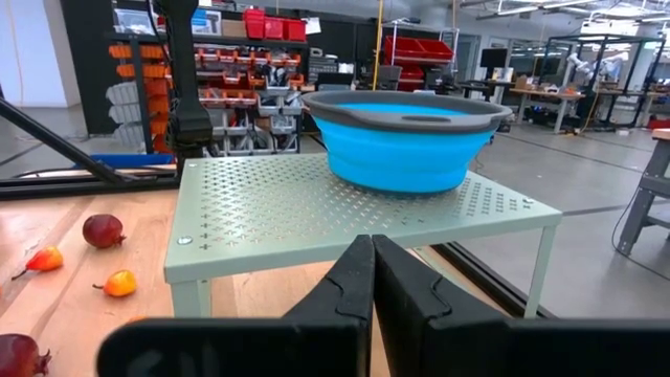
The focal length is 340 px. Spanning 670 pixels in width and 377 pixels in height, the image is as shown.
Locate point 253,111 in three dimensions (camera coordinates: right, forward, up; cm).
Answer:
(-56.8, 232.4, 53.8)

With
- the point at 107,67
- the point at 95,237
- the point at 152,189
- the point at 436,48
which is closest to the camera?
the point at 95,237

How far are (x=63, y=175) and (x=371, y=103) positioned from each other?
2.257ft

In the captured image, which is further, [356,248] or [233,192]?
[233,192]

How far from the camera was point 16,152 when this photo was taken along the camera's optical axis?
3.23 meters

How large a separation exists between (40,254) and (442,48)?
5228 mm

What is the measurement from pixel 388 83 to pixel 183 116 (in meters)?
3.53

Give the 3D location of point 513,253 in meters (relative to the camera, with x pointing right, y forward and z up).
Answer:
(1.139, 2.176, -0.411)

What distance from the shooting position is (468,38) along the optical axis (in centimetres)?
503.8

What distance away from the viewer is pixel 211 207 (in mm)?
278

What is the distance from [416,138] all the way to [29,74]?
5192 millimetres

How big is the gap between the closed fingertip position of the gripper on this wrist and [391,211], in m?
0.18

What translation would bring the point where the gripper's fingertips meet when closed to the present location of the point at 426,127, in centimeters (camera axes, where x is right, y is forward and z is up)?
(5.5, 13.9, 6.4)

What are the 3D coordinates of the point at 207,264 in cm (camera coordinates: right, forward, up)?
(-7.9, 20.8, -4.6)

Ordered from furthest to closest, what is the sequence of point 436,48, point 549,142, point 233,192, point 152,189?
point 549,142 → point 436,48 → point 152,189 → point 233,192

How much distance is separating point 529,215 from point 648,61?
708.8 centimetres

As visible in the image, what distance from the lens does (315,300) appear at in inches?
2.53

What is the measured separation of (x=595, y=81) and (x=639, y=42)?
2.423ft

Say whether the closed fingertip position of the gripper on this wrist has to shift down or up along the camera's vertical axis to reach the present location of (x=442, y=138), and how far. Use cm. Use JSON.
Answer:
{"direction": "up", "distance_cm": 5.8}

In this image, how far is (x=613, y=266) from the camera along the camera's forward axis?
2.08 meters

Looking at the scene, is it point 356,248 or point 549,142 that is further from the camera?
point 549,142

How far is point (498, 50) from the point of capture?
15.748 feet

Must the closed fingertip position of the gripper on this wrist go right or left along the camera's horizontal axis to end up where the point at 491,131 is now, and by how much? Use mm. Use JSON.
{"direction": "right", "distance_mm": 124}

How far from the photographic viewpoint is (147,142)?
2.49 meters

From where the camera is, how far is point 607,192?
336.9 centimetres

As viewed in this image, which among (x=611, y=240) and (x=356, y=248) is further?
(x=611, y=240)

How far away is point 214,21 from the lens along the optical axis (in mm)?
2069
